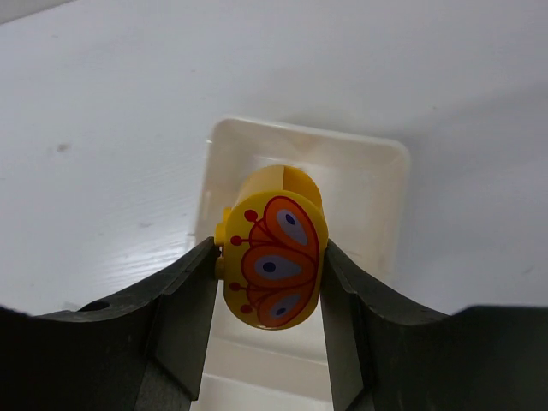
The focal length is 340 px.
depth from camera for point (155, 202)
Use millimeters. Answer in a sentence.
Answer: Point (155, 202) is at a depth of 335 mm.
From the viewpoint of this shot, is point (126, 86) under 670 mm away? Yes or no?
Answer: yes
what's the real distance point (126, 86) to point (155, 202)
Use millimeters. Tell me briefly.
Answer: Straight-line distance, point (126, 86) to point (155, 202): 122 mm.
